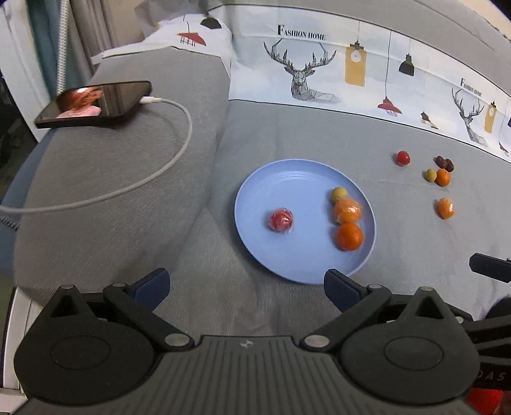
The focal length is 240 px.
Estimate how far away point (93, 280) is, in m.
0.14
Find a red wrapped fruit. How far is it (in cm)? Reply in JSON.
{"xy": [281, 220], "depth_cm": 30.2}
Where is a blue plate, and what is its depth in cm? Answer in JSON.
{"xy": [255, 191], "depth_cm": 34.3}
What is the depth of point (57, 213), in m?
0.15
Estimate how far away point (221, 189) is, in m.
0.36
